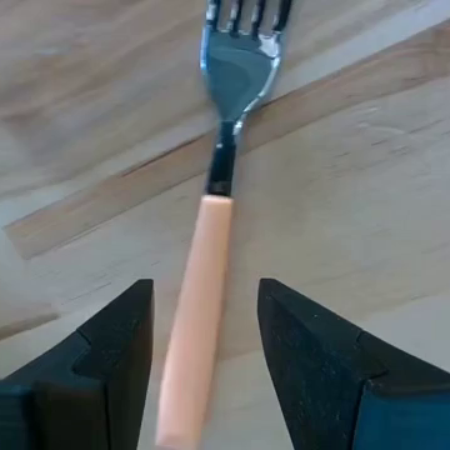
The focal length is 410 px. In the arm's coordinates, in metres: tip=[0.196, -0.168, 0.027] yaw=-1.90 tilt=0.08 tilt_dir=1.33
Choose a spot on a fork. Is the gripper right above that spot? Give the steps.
Fork: at (211, 213)
Spot straight below the gripper: (211, 250)
Gap right in the image ≈ 0.000 m
Gap up in the image ≈ 0.013 m
Image right, in the arm's axes = (cos(yaw), sin(yaw)) = (cos(-1.90), sin(-1.90)) = (-0.323, -0.946)
Image up, in the arm's axes = (-sin(yaw), cos(yaw)) = (0.946, -0.323)
Move = gap right × image right + gap up × image up = 0.000 × (-0.323, -0.946) + 0.013 × (0.946, -0.323) = (0.012, -0.004) m
New position = tip + move = (0.196, -0.168) + (0.012, -0.004) = (0.208, -0.172) m
Distance to move = √(0.012² + (-0.004)²) = 0.013 m
Lined up (within 0.02 m)? 0.013 < 0.02, so yes
